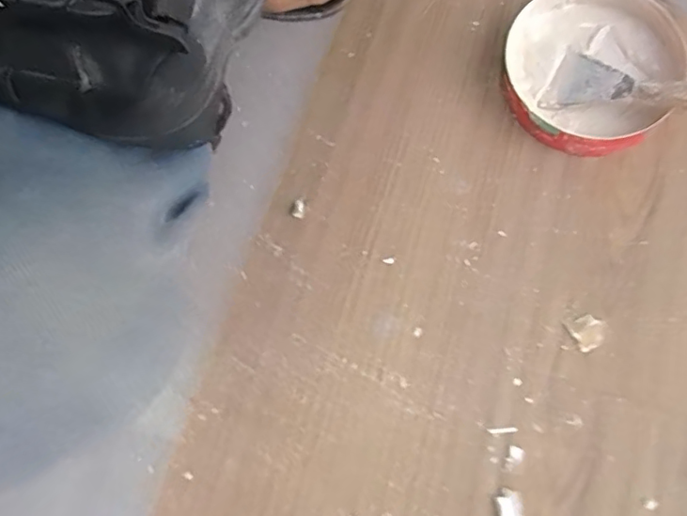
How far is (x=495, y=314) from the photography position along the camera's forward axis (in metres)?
0.525

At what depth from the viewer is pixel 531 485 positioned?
491 mm

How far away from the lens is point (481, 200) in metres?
0.552

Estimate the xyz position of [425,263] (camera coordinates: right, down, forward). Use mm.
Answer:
(80, 4, 548)

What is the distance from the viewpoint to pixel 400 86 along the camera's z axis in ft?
1.961

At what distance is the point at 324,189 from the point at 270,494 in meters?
0.273

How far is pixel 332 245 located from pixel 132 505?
0.885 ft

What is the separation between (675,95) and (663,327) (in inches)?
8.43

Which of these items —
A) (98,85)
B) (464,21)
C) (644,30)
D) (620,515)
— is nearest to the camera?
(98,85)

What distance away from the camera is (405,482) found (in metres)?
0.514

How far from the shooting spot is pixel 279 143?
600mm

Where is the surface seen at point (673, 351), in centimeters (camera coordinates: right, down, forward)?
(29.5, 8.4, 49.0)

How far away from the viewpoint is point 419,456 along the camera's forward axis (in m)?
0.516

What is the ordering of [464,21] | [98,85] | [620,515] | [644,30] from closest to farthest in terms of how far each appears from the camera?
[98,85]
[620,515]
[644,30]
[464,21]

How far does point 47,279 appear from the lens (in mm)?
186

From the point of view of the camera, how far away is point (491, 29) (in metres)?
0.589

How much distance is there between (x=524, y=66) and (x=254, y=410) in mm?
425

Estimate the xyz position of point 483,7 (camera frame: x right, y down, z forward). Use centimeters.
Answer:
(15.6, -28.0, 59.5)

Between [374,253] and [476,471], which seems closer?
[476,471]

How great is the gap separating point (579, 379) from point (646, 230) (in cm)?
15.4

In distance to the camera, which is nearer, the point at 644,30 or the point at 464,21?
the point at 644,30

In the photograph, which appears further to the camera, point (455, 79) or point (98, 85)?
point (455, 79)

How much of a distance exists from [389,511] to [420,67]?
425 mm
